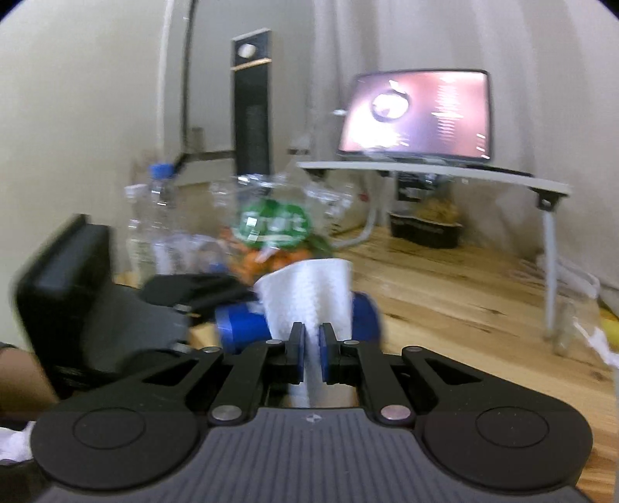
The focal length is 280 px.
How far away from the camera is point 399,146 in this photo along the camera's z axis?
0.39 m

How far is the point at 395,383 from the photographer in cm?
6.7

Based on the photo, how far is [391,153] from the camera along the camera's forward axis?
1.287 ft

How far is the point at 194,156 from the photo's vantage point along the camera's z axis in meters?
0.69

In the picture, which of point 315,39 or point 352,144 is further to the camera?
point 315,39

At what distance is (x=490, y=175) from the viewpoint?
0.28 meters

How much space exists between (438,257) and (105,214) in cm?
80.2

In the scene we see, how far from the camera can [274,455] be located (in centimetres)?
4.4

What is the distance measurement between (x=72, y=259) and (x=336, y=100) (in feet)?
2.92

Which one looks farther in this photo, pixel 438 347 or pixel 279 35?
pixel 279 35

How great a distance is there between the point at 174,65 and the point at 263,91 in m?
0.29

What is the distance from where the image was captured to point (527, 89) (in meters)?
0.42

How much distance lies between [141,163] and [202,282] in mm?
572

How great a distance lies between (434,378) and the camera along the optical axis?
69mm

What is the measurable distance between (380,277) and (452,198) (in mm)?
348

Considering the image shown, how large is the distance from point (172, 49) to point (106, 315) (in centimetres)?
76.5

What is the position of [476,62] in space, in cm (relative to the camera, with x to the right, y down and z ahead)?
(41.3, -50.2, 49.5)

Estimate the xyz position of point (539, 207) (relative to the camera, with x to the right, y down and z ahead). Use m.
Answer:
(0.272, -0.065, 0.258)

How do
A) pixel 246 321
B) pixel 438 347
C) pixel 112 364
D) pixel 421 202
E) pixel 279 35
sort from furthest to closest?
pixel 421 202, pixel 279 35, pixel 438 347, pixel 246 321, pixel 112 364

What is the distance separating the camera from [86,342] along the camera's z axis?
122mm

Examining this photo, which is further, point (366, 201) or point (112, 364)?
point (366, 201)

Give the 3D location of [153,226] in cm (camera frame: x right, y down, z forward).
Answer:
(-24.3, -5.6, 39.0)

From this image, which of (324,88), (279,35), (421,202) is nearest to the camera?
(279,35)
